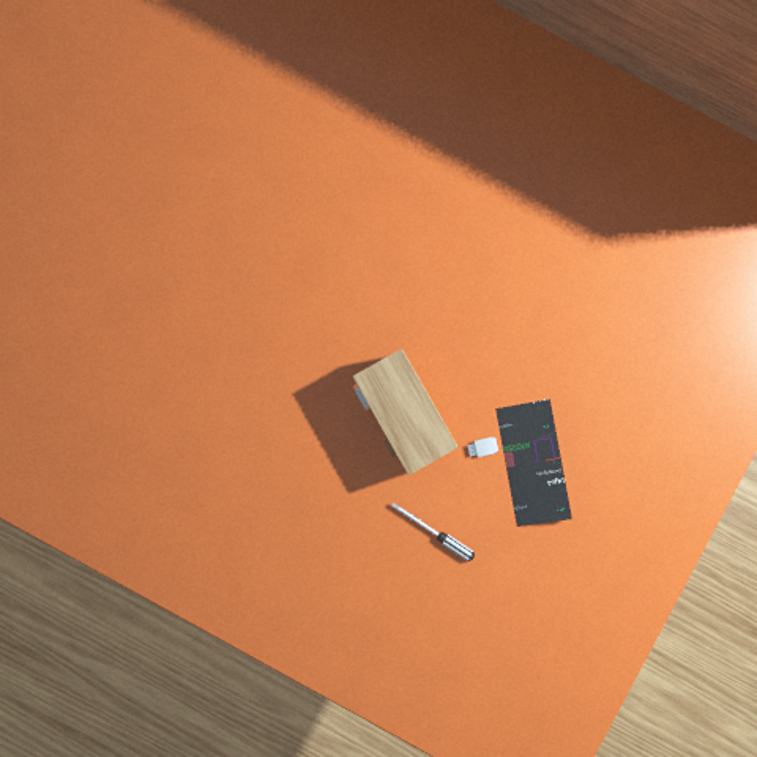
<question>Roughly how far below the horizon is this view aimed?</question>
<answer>84 degrees</answer>
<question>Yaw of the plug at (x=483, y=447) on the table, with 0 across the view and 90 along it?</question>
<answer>13 degrees</answer>
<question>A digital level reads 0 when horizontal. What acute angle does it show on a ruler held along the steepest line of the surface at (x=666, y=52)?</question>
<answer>90 degrees</answer>
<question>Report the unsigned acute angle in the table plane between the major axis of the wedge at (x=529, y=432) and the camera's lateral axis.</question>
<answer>80 degrees</answer>
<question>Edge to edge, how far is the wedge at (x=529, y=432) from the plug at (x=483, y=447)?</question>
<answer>0.6 cm</answer>
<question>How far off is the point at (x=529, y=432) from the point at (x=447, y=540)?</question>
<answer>16.4 cm</answer>
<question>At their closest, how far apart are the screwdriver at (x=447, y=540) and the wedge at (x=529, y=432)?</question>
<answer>6.1 cm</answer>
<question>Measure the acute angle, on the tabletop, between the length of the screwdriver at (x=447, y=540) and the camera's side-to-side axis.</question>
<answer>34 degrees</answer>
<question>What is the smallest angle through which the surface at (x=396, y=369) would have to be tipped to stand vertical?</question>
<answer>90 degrees</answer>
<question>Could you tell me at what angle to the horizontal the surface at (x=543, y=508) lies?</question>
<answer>19 degrees</answer>
